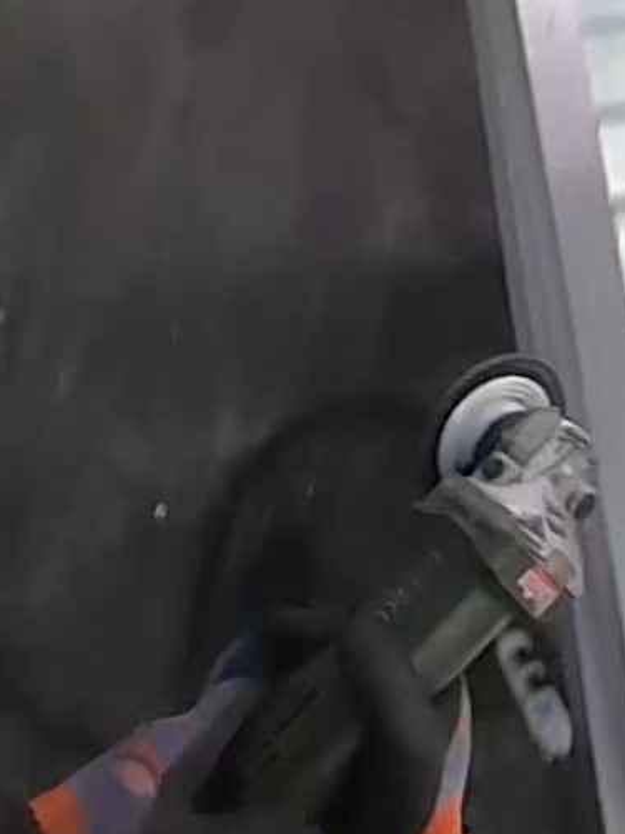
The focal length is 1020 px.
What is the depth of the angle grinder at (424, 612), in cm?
51.1
